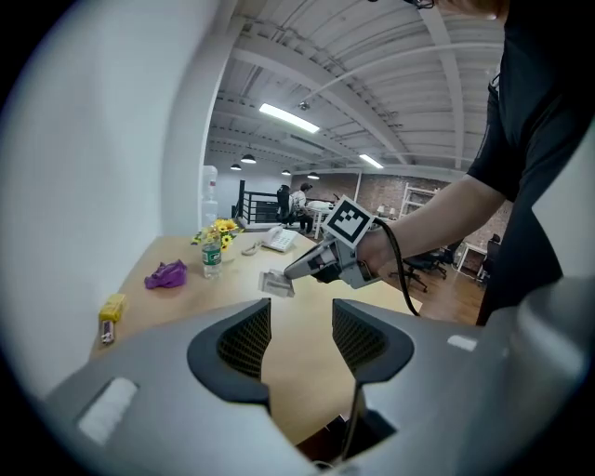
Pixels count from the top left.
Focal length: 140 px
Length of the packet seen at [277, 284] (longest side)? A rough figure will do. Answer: 7cm or so.
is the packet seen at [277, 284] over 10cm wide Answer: nope
